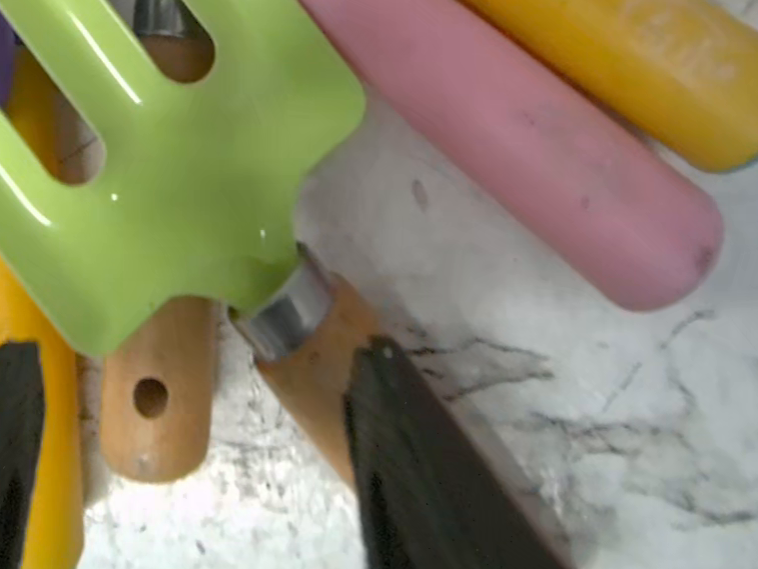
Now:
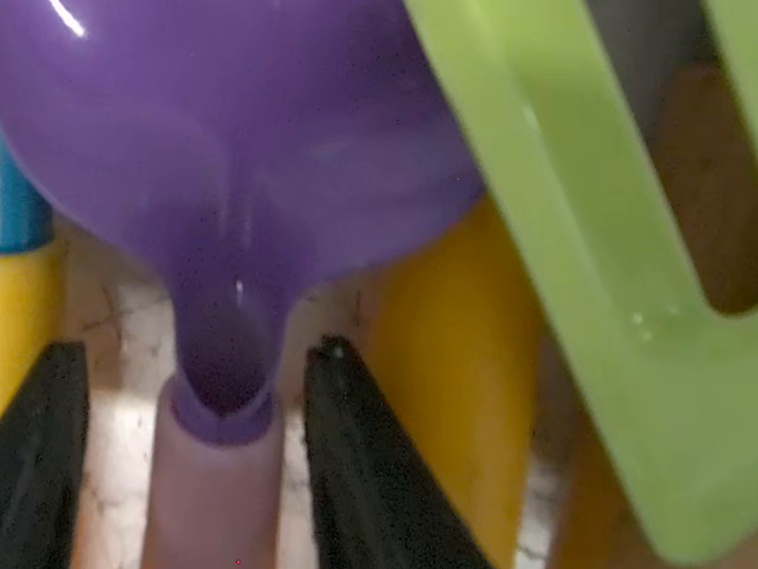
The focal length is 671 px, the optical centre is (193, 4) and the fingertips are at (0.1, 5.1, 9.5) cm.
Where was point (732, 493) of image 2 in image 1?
[111, 301]
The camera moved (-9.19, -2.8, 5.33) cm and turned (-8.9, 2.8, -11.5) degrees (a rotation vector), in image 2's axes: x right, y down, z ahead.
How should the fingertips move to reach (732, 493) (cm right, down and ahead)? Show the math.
Match in image 1: (111, 301)
Lens distortion: small
Corrected for the turn = (111, 301) rotated by (8.9, -2.8, 11.5) degrees = (38, 162)
Shift in x = 38 − 732 = -694 px
Pixels from centre = 38 − 193 = -155 px
Depth = (focal length × move right − pixels from centre × move ahead) ÷ shift = (671 × (-9.19) − (-155) × 5.33) ÷ (-694) = (-6166.49 − (-826.15)) ÷ (-694) = -5340.34 ÷ (-694) = 7.7 cm
Right of the camera ≈ 6.2 cm
Down from the camera ≈ 5.2 cm
Offset = (right, down, depth) − fingertips = (6.2, 5.2, 7.7) − (0.1, 5.1, 9.5) = (6.1, 0.1, -1.8) cm
Is that point where the fingertips would close? no
